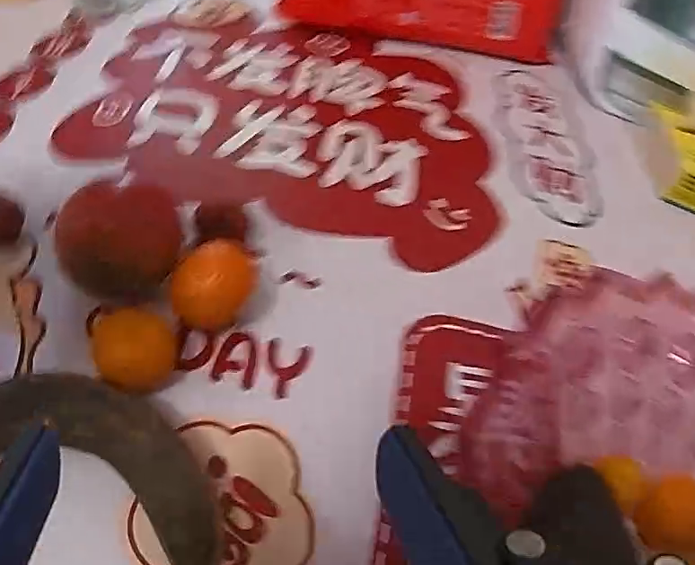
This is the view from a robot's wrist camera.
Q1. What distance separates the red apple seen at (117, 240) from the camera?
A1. 0.233 meters

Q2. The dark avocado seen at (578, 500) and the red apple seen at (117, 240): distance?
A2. 0.226 meters

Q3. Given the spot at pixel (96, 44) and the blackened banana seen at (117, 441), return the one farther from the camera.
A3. the spot at pixel (96, 44)

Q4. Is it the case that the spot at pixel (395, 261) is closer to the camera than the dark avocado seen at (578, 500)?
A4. nope

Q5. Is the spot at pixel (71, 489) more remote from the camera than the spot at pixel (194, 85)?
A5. nope

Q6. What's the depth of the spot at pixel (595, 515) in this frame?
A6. 0.183 meters

